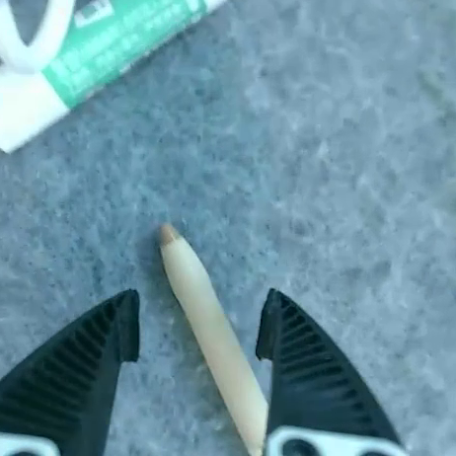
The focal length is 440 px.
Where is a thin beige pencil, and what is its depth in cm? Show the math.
Pixel: (208, 323)
Endpoints: (199, 346), (232, 330)
Size in the image = sqrt((232 - 199)**2 + (346 - 330)**2) = 37 px
Real size ~ 1.0 cm
Distance from the camera = focal length * real size / size in the image = 440 * 1.0 / 37 = 11.9 cm
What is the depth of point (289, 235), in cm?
13.0
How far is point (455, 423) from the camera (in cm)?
13.0
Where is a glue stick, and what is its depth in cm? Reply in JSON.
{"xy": [103, 56], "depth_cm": 11.4}
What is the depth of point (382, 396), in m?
0.13
